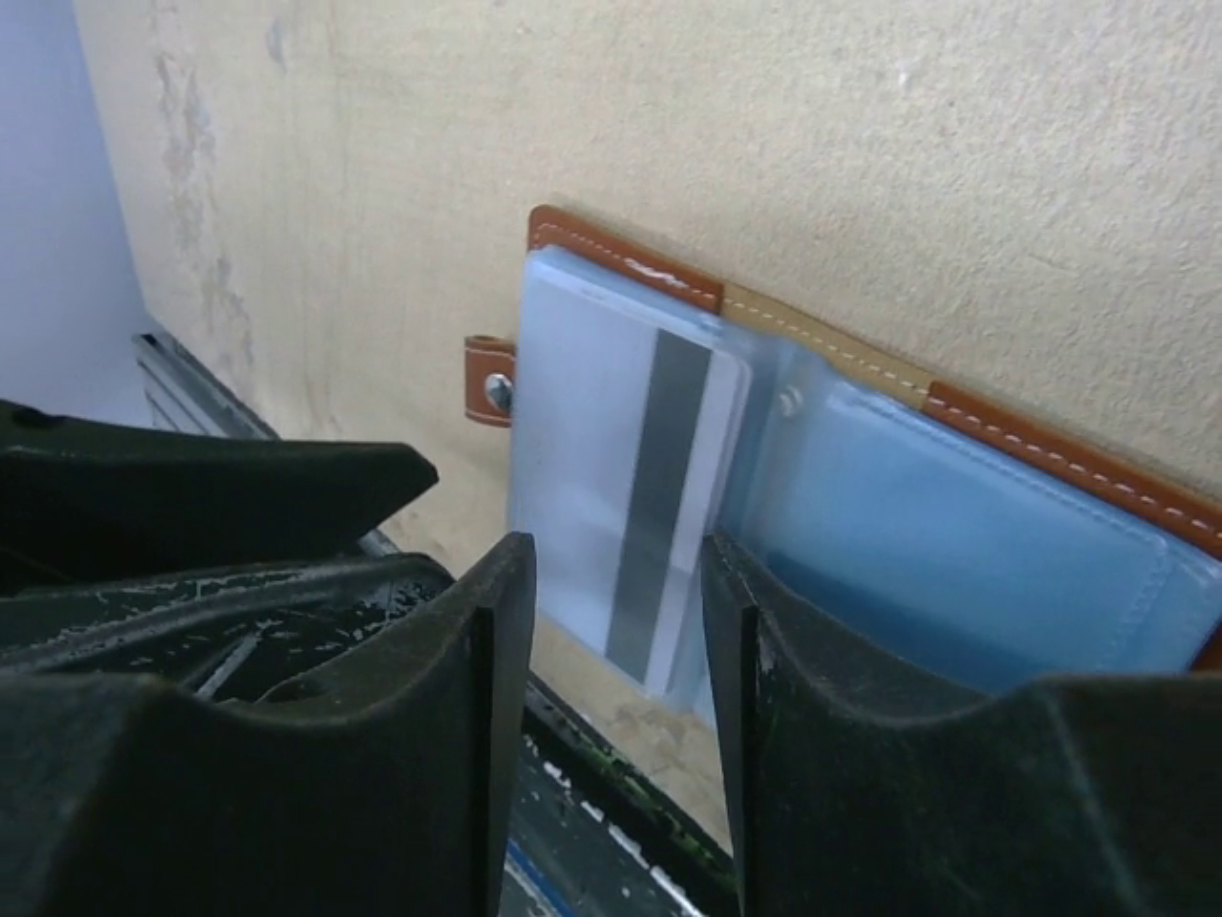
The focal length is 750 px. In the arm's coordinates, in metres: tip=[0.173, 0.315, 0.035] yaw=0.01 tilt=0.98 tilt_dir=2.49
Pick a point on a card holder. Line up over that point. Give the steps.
Card holder: pixel (953, 526)
Going straight down, the gripper lands at: (661, 531)
Error right in the picture ~ 0.057 m
Error up in the picture ~ 0.018 m
Picture right, in the arm's axes = (cos(yaw), sin(yaw)) = (cos(0.01), sin(0.01)) = (1.000, 0.010)
Picture up, in the arm's axes = (-sin(yaw), cos(yaw)) = (-0.010, 1.000)
Move = error right * picture right + error up * picture up = 0.057 * (1.000, 0.010) + 0.018 * (-0.010, 1.000) = (0.057, 0.019) m
New position = tip + move = (0.173, 0.315) + (0.057, 0.019) = (0.230, 0.334) m
Length of the move = sqrt(0.057**2 + 0.019**2) = 0.060 m
Lined up already (within 0.02 m)? 0.060 >= 0.02, so no
